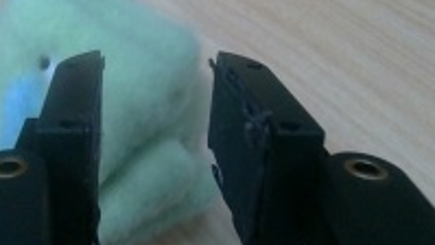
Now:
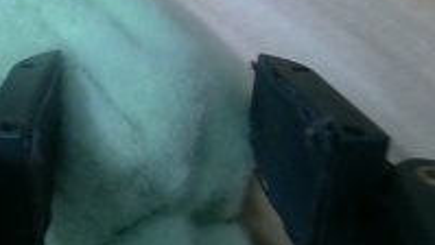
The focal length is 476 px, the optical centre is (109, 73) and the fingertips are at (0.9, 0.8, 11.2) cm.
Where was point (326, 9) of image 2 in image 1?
[236, 35]
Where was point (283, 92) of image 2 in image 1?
[233, 89]
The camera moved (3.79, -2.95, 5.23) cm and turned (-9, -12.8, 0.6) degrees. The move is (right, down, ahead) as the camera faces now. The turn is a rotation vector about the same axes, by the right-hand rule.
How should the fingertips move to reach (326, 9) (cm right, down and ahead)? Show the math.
Same point in image 1: (236, 35)
Lens distortion: small
With the camera's turn undone = (236, 35) rotated by (9, 12.8, -0.6) degrees = (364, -52)
Disparity in y = -52 - 9 = -61 px
Pixels from centre = -52 - 73 = -125 px
Depth = (focal length * move down - pixels from centre * move ahead) / disparity = (476 * (-2.95) - (-125) * 5.23) / (-61) = (-1404.2 - (-653.75)) / (-61) = -750.45 / (-61) = 12.3 cm
Right of the camera = (x - centre x) * depth / focal length = (326 - 109) * 12.3 / 476 = 5.6 cm
Down from the camera = (y - centre y) * depth / focal length = (9 - 73) * 12.3 / 476 = -1.7 cm
From the fingertips = (right, down, depth) - fingertips = (5.6, -1.7, 12.3) - (0.9, 0.8, 11.2) = (4.7, -2.5, 1.1) cm
Is that point where the fingertips would close? no
